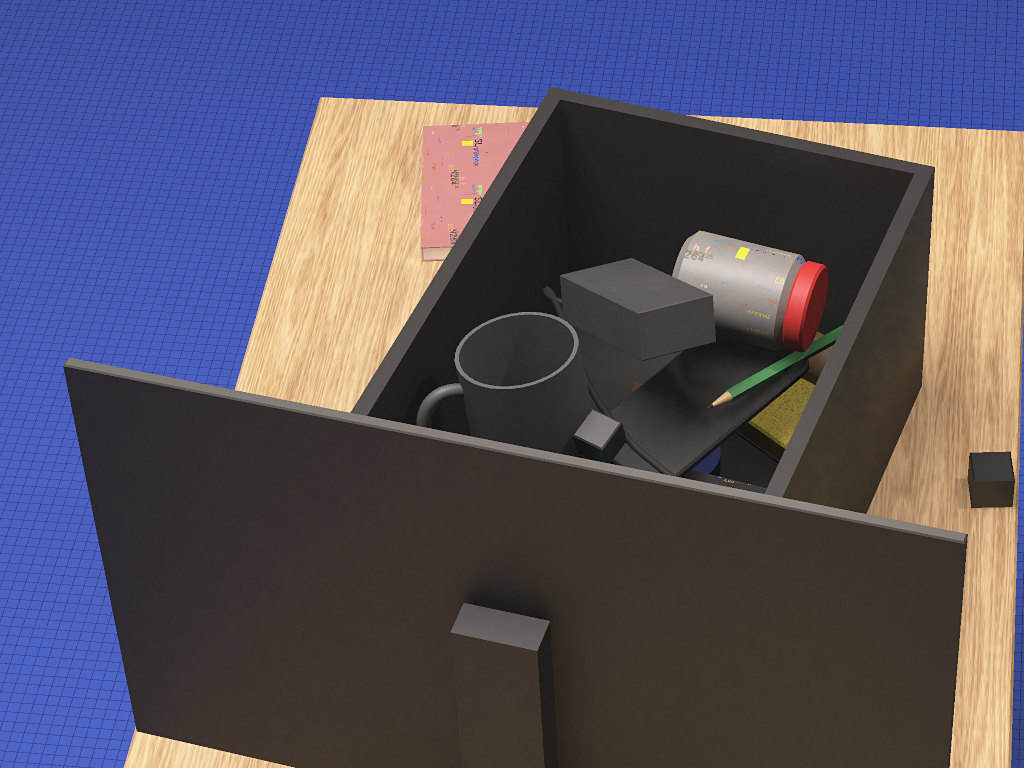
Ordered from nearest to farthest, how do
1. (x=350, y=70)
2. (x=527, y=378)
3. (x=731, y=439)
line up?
(x=527, y=378) < (x=731, y=439) < (x=350, y=70)

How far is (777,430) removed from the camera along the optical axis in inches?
90.61

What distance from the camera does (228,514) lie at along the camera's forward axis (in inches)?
74.35

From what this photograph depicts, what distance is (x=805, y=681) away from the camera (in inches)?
71.79

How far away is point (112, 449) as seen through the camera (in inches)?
74.08

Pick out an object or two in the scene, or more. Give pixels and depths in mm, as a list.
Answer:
- jar (756, 290): 2214 mm
- pencil (777, 369): 2243 mm

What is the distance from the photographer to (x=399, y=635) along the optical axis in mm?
1916

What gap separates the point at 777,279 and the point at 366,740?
46.9 centimetres

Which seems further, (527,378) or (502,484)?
(527,378)

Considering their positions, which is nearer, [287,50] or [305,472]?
[305,472]

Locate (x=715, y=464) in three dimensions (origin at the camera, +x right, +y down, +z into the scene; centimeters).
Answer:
(15.3, 6.0, 231.2)

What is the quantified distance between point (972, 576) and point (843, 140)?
1.676ft

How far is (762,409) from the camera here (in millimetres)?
2248

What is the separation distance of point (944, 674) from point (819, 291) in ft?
1.682

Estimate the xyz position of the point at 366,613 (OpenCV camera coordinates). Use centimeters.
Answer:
(-9.0, 14.2, 191.1)

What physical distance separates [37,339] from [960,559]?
7.326ft

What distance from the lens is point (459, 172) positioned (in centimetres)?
258.7

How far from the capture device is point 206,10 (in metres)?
4.256
